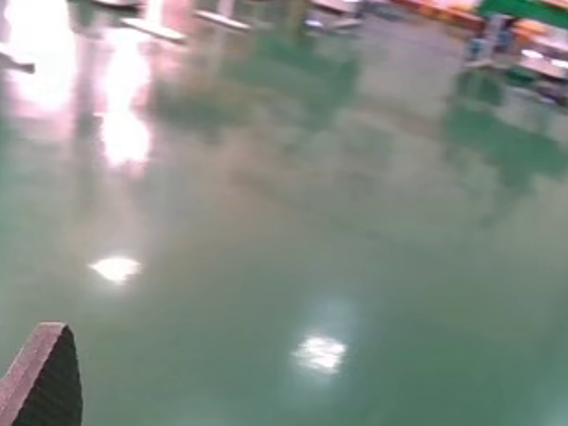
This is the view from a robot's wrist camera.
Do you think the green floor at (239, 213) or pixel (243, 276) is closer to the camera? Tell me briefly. Going with pixel (243, 276).
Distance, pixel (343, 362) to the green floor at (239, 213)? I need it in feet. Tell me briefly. 2.7 feet
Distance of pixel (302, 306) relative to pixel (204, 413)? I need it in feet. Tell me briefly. I get 1.9 feet.
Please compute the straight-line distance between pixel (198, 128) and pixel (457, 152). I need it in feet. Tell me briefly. Around 3.8 feet, point to point.
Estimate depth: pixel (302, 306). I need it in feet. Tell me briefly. The depth is 7.6 feet.
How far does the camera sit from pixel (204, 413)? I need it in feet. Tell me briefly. I'd say 6.0 feet.
